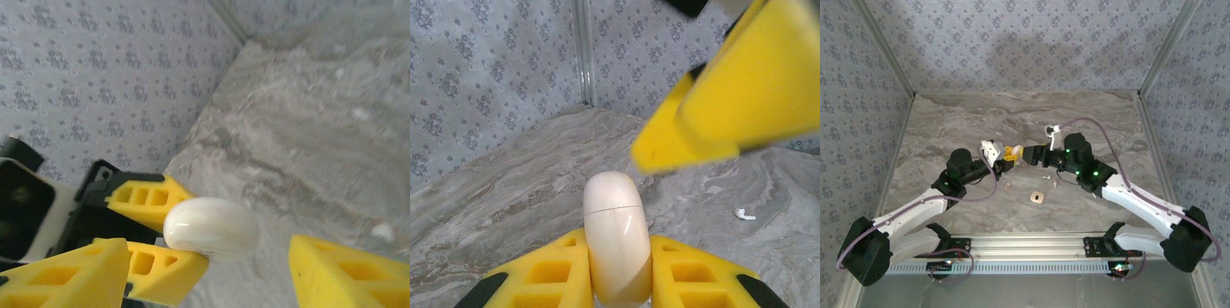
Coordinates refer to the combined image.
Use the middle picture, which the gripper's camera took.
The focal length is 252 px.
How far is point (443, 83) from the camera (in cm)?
50.7
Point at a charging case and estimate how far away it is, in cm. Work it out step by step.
Location: (616, 237)
Edge pixels: (588, 244), (649, 236)
Span in the image = sqrt((649 - 588)^2 + (244 - 236)^2) = 62 px
Real span ≈ 1.9 cm
Distance from the camera = focal length * real span / span in the image = 252 * 1.9 / 62 = 7.7 cm
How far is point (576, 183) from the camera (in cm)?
49.3
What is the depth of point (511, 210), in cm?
43.5
